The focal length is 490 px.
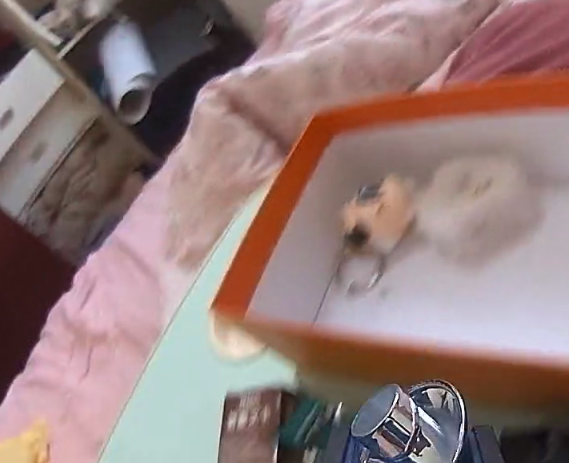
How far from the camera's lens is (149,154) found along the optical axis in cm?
191.7

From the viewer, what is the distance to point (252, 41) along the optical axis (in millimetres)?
1582

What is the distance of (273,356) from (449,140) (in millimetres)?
153

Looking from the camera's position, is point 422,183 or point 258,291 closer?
point 258,291

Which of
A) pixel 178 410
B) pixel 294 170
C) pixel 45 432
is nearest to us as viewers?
pixel 294 170

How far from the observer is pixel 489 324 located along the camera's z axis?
20.2 cm

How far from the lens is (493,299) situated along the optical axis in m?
0.208

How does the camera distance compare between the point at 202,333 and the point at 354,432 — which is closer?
the point at 354,432

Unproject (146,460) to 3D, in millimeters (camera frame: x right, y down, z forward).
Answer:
(-98, 142, 292)

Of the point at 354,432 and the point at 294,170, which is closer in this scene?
the point at 354,432

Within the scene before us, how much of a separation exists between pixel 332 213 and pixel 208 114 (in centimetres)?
35.4

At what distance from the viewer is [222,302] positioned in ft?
0.734

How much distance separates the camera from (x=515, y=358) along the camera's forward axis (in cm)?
12.1

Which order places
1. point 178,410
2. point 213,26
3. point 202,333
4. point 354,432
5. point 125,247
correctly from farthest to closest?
point 213,26, point 125,247, point 202,333, point 178,410, point 354,432

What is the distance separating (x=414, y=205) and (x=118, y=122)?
178.4 centimetres

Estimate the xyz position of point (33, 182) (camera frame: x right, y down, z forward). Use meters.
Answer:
(-0.957, -0.216, 1.690)

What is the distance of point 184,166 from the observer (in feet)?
2.042

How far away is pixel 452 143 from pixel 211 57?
59.58 inches

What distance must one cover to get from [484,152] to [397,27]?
38.8 cm

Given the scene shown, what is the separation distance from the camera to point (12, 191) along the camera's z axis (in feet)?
5.372

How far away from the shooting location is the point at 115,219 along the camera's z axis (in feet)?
6.347

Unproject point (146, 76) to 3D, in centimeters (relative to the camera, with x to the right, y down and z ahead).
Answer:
(-48.0, -52.2, 156.8)

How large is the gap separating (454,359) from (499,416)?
0.063 m
